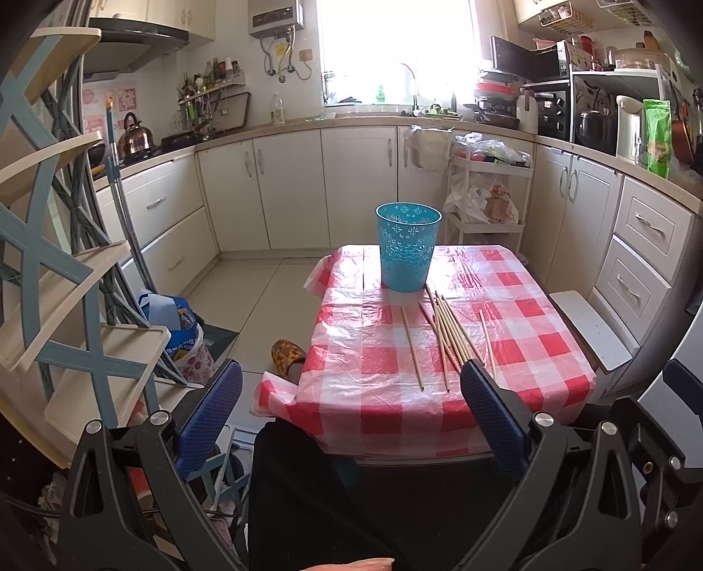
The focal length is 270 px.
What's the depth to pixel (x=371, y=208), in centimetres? It's roughly 136.3 cm from the lens.
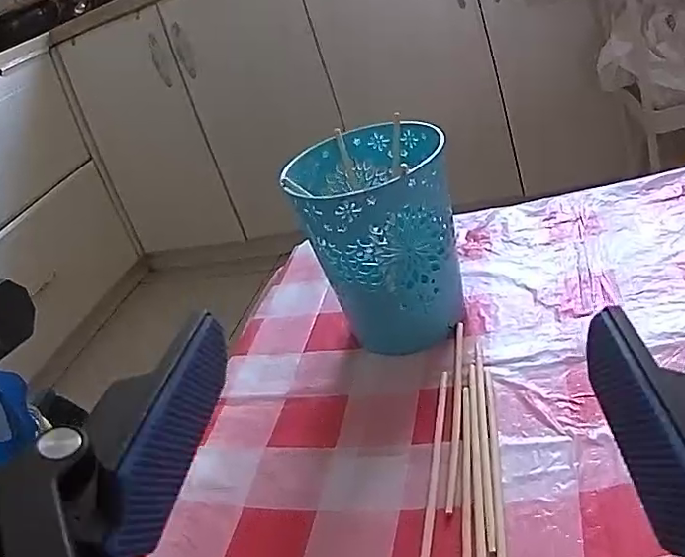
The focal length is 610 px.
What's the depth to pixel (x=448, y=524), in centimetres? It's roughly 34.4 cm from the lens.
